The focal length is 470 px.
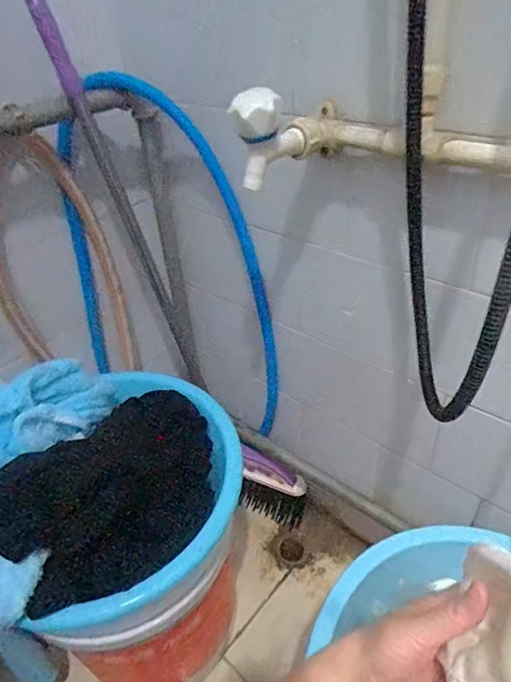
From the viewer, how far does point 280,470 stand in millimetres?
884

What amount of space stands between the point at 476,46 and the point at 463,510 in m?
0.56

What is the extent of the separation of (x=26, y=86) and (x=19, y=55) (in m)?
0.04

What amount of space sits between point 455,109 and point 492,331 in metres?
0.20

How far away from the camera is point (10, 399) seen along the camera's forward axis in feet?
1.67

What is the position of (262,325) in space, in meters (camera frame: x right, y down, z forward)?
(0.011, -0.025, 0.744)

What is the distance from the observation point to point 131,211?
70.5 centimetres

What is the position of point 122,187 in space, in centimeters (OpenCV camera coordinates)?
(-19.2, -22.2, 68.2)

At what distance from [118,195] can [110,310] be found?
18.5 cm

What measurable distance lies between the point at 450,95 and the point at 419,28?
0.06 meters

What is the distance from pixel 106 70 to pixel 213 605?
86.5cm

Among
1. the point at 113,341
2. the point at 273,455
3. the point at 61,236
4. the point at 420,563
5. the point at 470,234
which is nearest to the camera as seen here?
the point at 470,234

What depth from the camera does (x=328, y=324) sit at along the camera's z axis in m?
0.68

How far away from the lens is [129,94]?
1.989ft

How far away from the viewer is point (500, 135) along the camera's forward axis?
0.41m

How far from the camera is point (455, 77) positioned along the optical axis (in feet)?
1.28

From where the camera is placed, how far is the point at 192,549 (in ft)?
1.63

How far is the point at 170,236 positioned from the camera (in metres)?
0.77

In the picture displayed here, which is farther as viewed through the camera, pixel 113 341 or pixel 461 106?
pixel 113 341

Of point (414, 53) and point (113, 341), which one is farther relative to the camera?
point (113, 341)

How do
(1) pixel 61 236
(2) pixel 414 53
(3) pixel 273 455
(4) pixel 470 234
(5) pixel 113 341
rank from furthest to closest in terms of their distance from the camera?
1. (3) pixel 273 455
2. (5) pixel 113 341
3. (1) pixel 61 236
4. (4) pixel 470 234
5. (2) pixel 414 53

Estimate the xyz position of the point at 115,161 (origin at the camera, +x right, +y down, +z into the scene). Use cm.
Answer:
(-19.4, -24.8, 65.4)

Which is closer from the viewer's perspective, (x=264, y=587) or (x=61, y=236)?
(x=61, y=236)
